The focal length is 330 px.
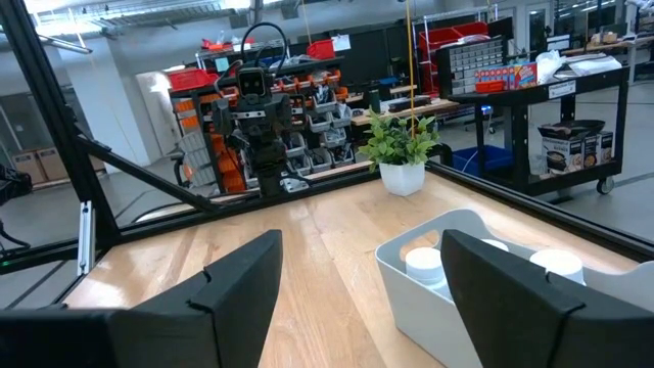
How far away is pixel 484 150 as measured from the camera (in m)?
2.560

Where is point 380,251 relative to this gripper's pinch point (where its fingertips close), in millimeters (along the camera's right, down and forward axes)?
(41, 45, 214)

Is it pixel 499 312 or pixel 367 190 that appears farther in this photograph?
pixel 367 190

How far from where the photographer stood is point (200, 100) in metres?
2.610

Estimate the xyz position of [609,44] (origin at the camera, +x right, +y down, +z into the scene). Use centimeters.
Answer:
(419.2, -211.6, 487.4)

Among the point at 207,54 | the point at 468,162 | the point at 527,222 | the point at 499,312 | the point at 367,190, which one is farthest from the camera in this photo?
the point at 207,54

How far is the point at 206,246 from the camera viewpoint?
1.998ft

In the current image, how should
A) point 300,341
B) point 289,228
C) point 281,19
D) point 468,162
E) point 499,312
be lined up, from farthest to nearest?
point 281,19, point 468,162, point 289,228, point 300,341, point 499,312

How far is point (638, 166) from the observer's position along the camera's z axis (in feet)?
8.188

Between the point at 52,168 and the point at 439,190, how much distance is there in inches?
241.42

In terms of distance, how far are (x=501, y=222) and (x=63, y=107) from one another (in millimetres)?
804

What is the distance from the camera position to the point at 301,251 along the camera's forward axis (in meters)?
0.521

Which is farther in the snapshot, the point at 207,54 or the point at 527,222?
the point at 207,54

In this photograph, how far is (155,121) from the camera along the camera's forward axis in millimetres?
5049

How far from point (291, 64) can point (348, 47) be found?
8.975 feet

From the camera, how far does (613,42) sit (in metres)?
4.882

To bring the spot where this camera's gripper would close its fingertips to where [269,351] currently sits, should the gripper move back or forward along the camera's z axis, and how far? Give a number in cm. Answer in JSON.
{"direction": "forward", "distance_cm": 22.2}

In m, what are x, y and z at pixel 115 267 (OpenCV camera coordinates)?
(-0.387, 0.147, 0.598)

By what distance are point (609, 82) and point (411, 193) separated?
209.5 centimetres

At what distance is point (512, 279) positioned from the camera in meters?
0.071

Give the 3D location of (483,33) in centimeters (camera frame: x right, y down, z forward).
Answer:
(207.5, -204.1, 436.6)

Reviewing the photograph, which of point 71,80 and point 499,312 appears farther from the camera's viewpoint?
point 71,80

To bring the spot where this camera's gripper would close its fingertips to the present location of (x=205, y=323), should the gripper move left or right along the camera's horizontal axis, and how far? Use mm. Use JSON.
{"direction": "left", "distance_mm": 31}

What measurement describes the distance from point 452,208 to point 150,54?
532.9cm

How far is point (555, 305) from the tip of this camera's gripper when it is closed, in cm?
5.9

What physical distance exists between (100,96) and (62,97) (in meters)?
5.148

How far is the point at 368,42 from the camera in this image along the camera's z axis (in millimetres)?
4741
